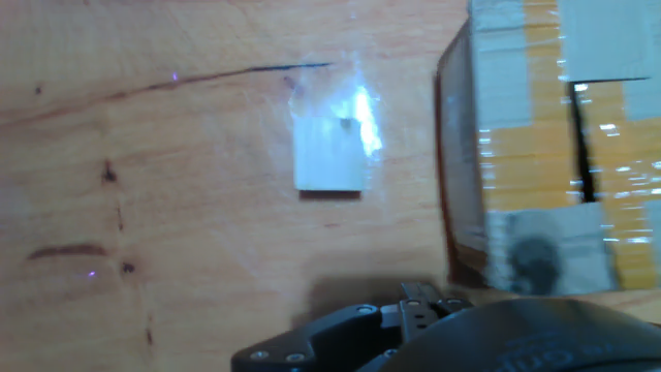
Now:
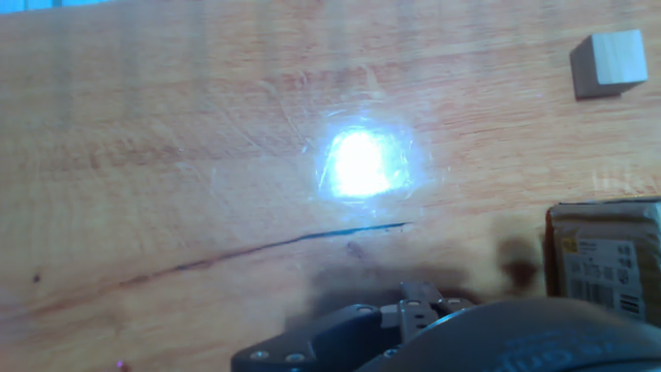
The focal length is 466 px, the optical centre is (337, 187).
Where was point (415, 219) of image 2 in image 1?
[338, 60]
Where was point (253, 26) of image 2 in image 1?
out of view
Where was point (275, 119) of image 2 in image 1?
out of view
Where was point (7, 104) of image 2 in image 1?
out of view
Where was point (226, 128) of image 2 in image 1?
out of view
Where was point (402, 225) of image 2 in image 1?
[327, 65]
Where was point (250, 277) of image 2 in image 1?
[207, 98]
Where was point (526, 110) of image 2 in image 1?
out of view
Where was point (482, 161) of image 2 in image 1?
[393, 17]
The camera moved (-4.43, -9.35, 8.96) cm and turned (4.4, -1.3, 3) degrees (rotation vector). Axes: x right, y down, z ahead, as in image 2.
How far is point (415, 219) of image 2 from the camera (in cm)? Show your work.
In image 1: (338, 60)
Lens distortion: small
With the camera's turn undone = (338, 60) rotated by (-4.4, 1.3, -3) degrees = (343, 98)
Shift in y = 98 − 219 = -121 px
Pixels from centre = 98 − 187 = -89 px
Depth = (focal length × move down − pixels from centre × move ahead) ÷ shift = (466 × (-9.35) − (-89) × 8.96) ÷ (-121) = (-4357.1 − (-797.44)) ÷ (-121) = -3559.66 ÷ (-121) = 29.4 cm
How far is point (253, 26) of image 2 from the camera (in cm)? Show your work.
In image 1: out of view, so can't triangulate
Depth ≈ 30.4 cm
